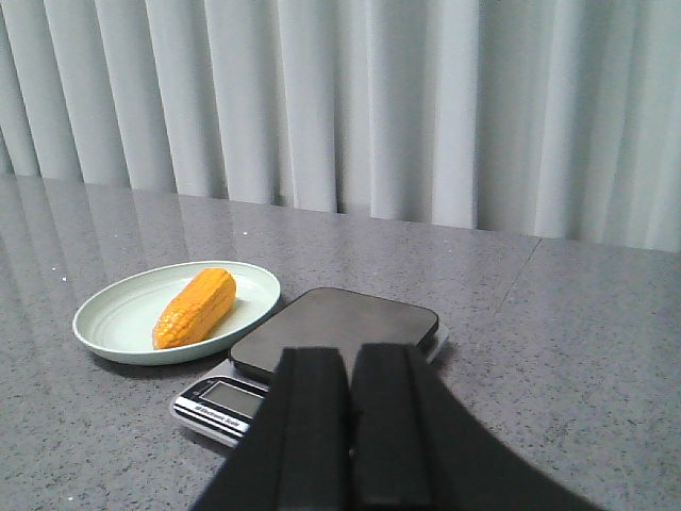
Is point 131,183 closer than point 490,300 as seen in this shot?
No

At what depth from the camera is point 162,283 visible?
624 millimetres

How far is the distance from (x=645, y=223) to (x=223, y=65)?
66.5 centimetres

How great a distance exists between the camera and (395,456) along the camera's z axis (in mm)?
77

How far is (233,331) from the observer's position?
465 mm

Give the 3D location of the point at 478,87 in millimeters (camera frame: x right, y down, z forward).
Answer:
(189, -208, 706)

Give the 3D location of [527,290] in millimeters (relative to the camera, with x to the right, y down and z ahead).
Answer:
(207, 51, 574)

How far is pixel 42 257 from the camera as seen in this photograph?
74.1 cm

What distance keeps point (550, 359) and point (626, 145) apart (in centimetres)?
36.8

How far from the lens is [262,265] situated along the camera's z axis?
0.675m

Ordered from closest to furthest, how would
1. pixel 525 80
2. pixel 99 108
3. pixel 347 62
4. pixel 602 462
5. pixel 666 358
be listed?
pixel 602 462 → pixel 666 358 → pixel 525 80 → pixel 347 62 → pixel 99 108

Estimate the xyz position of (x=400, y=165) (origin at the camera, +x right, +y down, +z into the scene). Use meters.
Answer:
(0.098, -0.120, 0.810)

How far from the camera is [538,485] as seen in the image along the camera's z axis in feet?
0.217

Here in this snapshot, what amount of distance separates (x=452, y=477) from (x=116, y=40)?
1.036 m

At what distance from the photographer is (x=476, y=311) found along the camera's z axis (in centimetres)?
53.6

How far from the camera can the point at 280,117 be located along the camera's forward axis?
0.879 m

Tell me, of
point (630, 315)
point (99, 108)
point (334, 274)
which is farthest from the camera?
point (99, 108)

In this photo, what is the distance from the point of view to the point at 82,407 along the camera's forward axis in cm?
42.2

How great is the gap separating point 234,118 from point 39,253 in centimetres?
36.7

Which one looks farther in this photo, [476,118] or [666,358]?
[476,118]

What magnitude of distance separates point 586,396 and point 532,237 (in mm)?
354

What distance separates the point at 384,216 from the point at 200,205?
1.125ft

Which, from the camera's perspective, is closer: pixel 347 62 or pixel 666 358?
pixel 666 358
